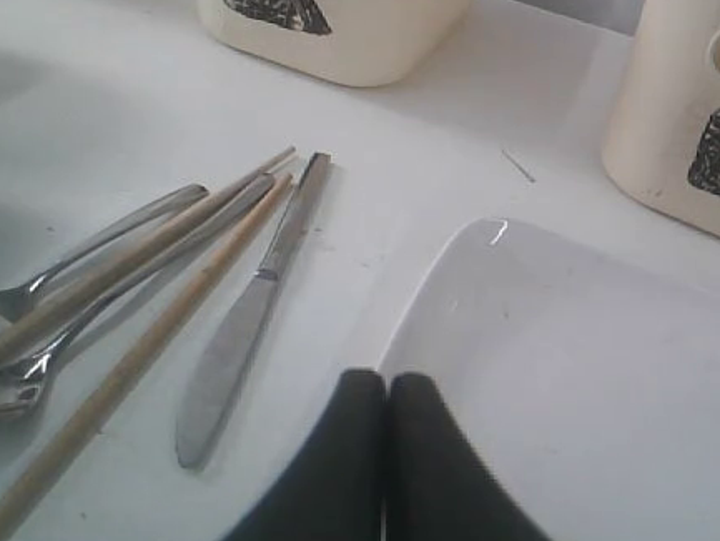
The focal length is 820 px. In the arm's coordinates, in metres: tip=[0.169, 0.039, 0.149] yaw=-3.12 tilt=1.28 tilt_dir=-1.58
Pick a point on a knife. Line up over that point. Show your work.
Knife: at (243, 327)
Going straight down, the gripper lands: below the image
Error right in the image ~ -0.041 m
Error up in the image ~ 0.183 m
Image right, in the arm's axes = (cos(yaw), sin(yaw)) = (cos(-3.12), sin(-3.12)) = (-1.000, -0.022)
Image up, in the arm's axes = (-sin(yaw), cos(yaw)) = (0.022, -1.000)
Move = error right * image right + error up * image up = -0.041 * (-1.000, -0.022) + 0.183 * (0.022, -1.000) = (0.045, -0.182) m
Target = tip + move = (0.169, 0.039) + (0.045, -0.182) = (0.214, -0.143) m
Distance to move = sqrt(0.045**2 + (-0.182)**2) = 0.187 m
Lined up to begin with (within 0.02 m)? 0.187 >= 0.02, so no
